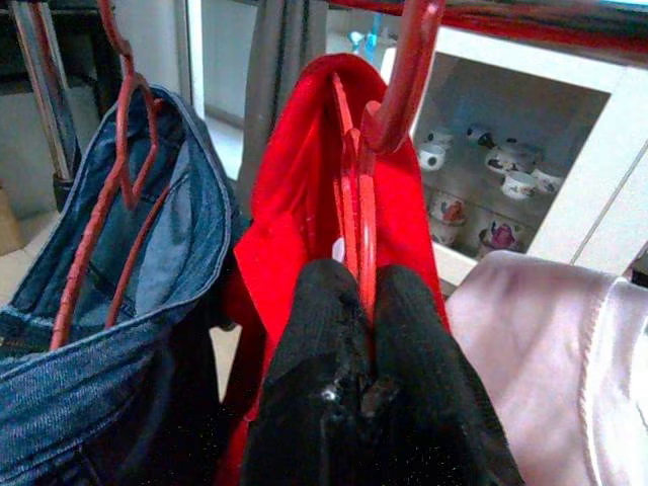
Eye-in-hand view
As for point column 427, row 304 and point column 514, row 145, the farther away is point column 514, row 145.
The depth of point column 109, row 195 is 21.8 centimeters.
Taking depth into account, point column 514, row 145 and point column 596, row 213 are 18.5 centimeters apart.
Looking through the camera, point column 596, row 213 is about 58.7 centimeters away.
